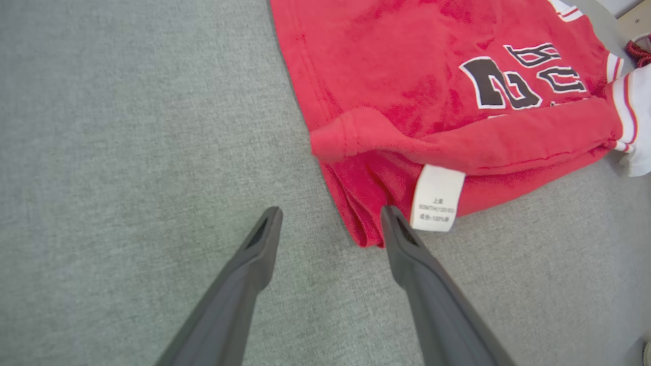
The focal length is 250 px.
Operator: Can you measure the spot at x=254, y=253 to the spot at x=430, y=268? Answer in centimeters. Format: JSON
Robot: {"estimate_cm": 5.1}
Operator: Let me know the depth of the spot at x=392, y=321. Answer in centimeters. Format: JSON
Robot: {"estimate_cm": 12.4}
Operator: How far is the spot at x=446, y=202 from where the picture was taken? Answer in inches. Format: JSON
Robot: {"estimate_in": 4.7}
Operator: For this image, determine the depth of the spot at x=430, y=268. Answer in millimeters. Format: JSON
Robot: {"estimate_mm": 69}
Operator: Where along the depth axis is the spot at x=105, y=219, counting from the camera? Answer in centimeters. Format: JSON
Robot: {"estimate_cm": 10.8}
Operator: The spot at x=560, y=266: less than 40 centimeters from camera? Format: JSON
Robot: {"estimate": true}
